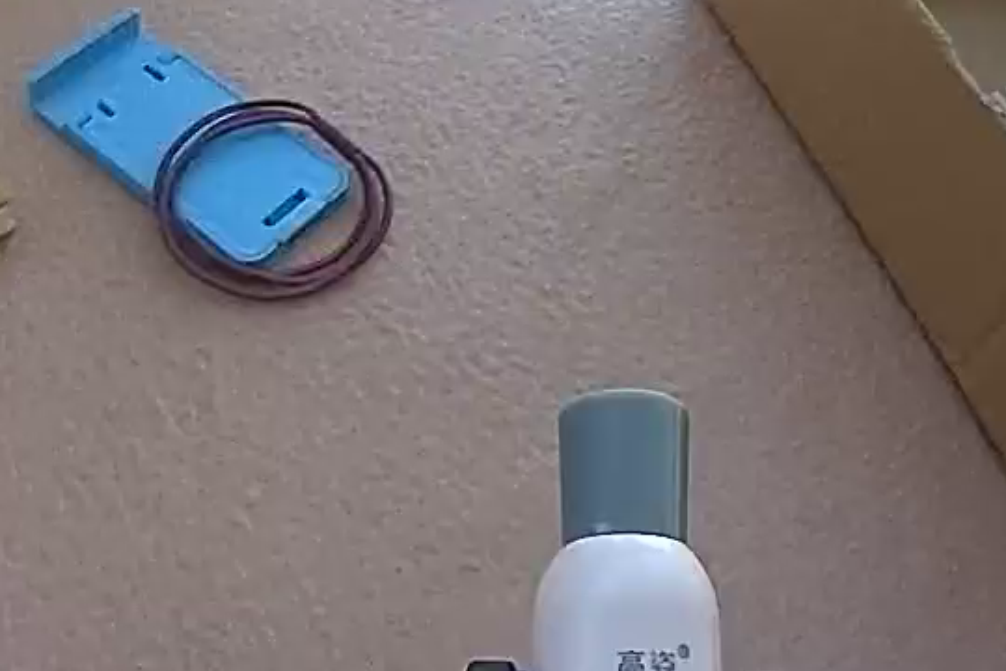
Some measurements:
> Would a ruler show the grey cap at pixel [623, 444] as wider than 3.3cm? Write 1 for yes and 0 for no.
0
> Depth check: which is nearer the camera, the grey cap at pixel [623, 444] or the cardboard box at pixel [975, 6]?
The grey cap.
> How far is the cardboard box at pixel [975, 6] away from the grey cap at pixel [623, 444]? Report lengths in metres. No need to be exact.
About 0.30m.
